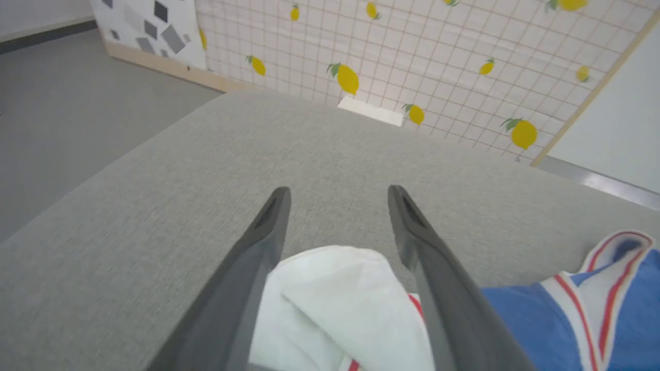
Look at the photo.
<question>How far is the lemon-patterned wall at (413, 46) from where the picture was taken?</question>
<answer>71.9 cm</answer>
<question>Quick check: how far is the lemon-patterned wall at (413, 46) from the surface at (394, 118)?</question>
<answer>21.8 cm</answer>
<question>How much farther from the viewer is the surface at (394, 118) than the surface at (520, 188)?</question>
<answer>52.9 cm</answer>
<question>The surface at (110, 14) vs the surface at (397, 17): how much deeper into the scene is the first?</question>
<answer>27.3 cm</answer>
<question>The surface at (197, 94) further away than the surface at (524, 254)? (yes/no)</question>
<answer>yes</answer>
